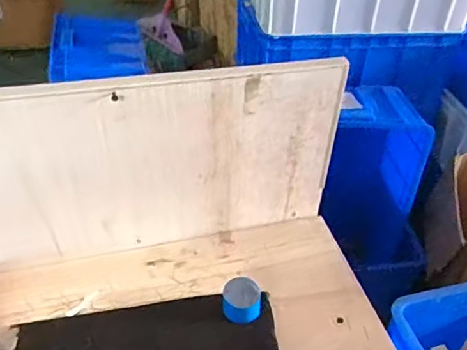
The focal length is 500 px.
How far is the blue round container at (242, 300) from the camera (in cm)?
65.7
